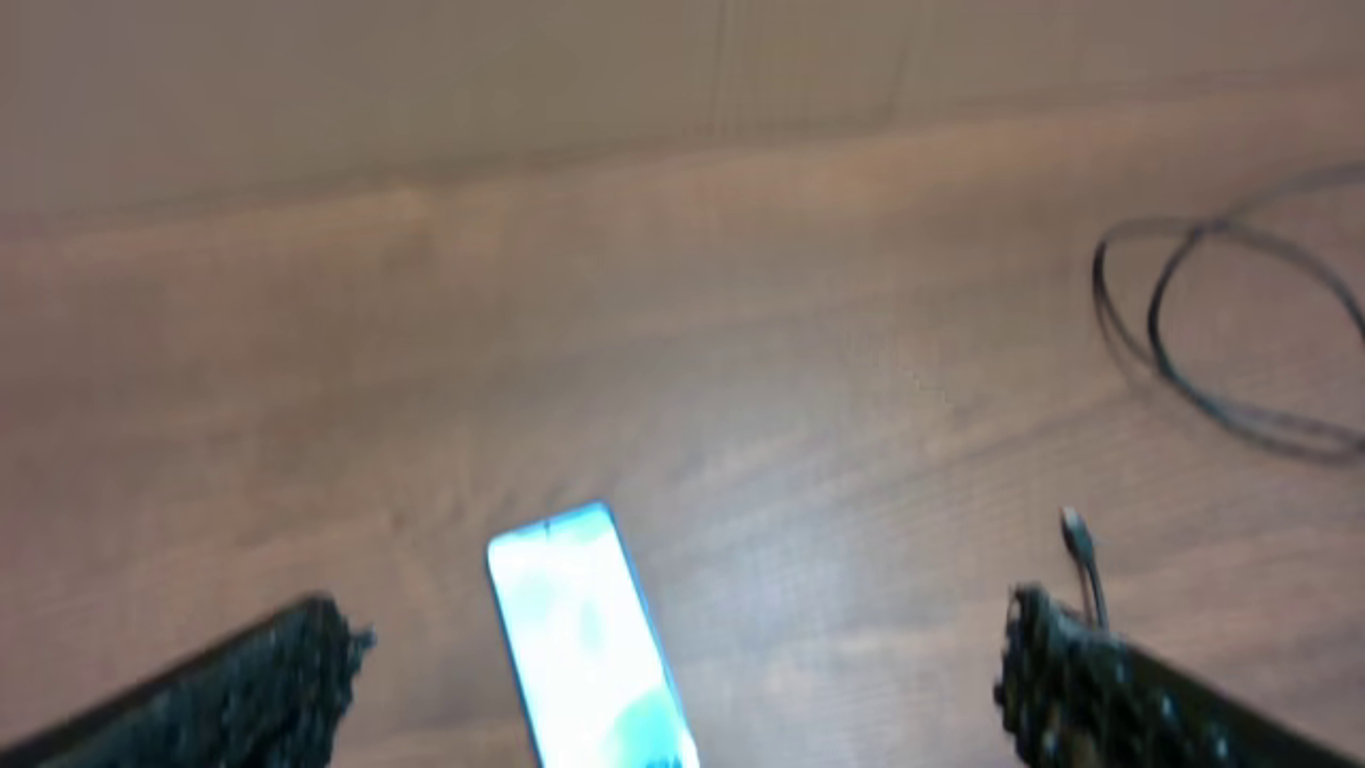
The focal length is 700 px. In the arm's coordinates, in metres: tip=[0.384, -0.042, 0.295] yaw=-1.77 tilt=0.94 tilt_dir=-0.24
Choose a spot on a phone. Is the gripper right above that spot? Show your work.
Phone: at (600, 694)
Spot straight below the gripper: (644, 715)
Error right in the picture ~ -0.023 m
Error up in the picture ~ 0.010 m
Picture right, in the arm's axes = (cos(yaw), sin(yaw)) = (cos(-1.77), sin(-1.77)) = (-0.198, -0.980)
Picture up, in the arm's axes = (-sin(yaw), cos(yaw)) = (0.980, -0.198)
Move = error right * picture right + error up * picture up = -0.023 * (-0.198, -0.980) + 0.010 * (0.980, -0.198) = (0.014, 0.021) m
Target = tip + move = (0.384, -0.042) + (0.014, 0.021) = (0.398, -0.021) m
Length of the move = sqrt(0.014**2 + 0.021**2) = 0.025 m
Lined up (within 0.02 m)? 0.025 >= 0.02, so no
